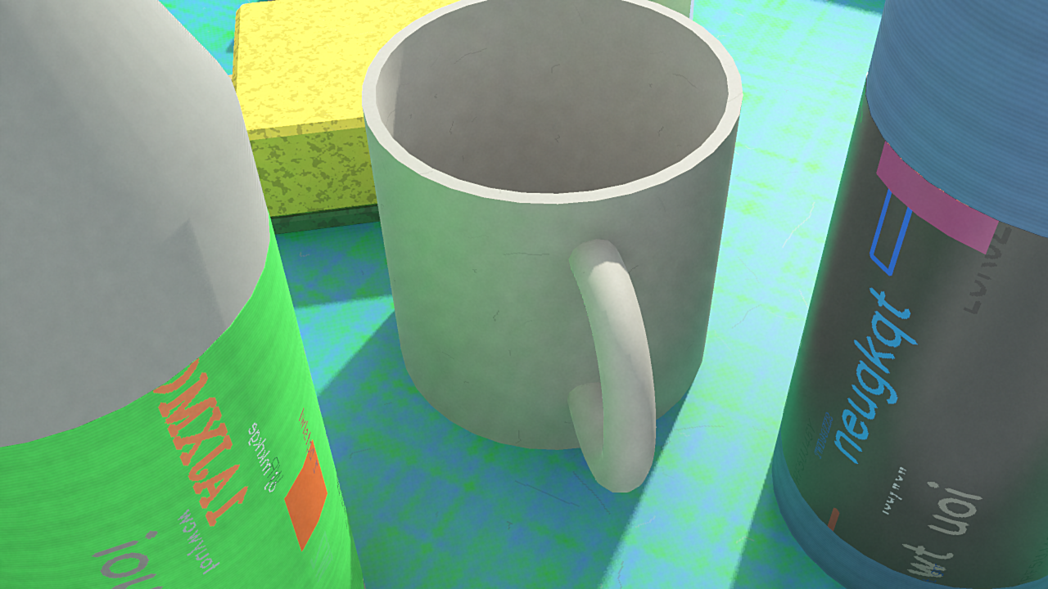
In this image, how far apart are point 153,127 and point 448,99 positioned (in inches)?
6.10

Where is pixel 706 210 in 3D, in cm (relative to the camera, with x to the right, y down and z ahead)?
(3.8, -1.8, 21.9)

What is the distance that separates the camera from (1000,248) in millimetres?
152

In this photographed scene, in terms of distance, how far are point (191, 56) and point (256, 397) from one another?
45 mm

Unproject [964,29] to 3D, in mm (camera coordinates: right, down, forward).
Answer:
(61, -37, 143)

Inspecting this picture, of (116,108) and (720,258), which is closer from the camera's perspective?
(116,108)

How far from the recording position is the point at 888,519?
0.665 ft

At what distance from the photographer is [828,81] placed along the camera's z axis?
36.1cm

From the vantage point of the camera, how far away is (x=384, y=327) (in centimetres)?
28.3

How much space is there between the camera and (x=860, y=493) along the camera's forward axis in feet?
0.671

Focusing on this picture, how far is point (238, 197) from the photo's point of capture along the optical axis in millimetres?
126

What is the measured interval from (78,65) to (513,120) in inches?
7.06

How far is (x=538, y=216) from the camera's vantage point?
7.87 inches

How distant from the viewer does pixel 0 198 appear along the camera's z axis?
10.2cm

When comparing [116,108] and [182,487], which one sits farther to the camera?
[182,487]

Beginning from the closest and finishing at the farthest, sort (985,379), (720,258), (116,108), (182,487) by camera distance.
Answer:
(116,108), (182,487), (985,379), (720,258)

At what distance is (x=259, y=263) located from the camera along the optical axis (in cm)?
13.5

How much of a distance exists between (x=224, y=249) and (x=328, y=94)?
0.591 ft

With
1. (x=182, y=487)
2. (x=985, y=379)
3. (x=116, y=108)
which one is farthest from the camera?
(x=985, y=379)

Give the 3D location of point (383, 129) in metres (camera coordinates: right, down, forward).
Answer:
(-0.029, -0.034, 0.215)

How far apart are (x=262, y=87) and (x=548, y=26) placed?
9.0cm

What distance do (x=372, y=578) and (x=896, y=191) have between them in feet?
0.453
